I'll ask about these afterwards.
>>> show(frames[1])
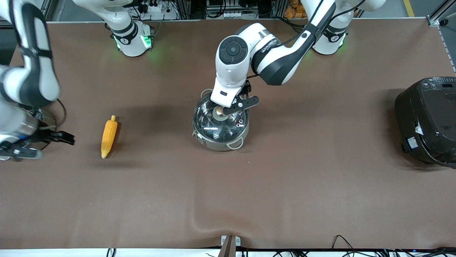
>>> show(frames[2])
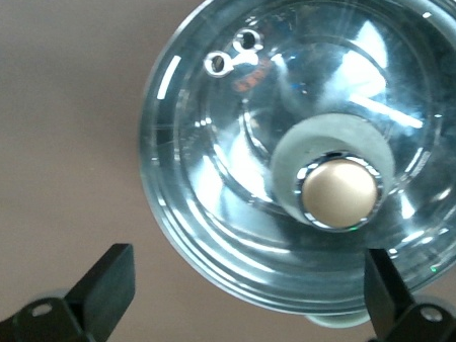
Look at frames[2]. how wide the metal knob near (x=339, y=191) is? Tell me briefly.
Around 0.036 meters across.
